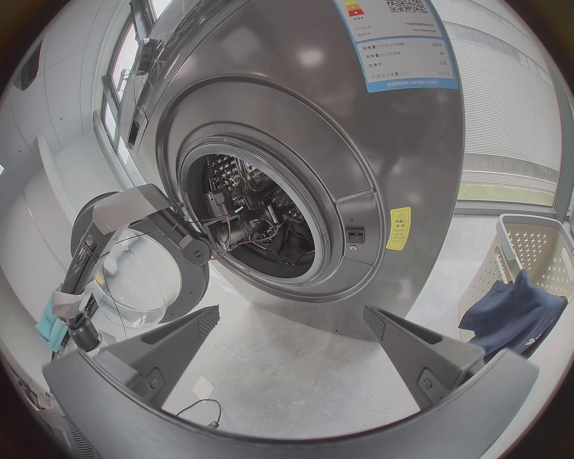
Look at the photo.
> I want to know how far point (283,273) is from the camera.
346 mm
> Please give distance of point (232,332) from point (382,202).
742 mm
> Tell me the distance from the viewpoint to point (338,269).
228 mm
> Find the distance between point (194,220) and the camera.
347 mm
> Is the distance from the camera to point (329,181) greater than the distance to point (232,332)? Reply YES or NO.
NO
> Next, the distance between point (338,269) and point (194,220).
339 mm
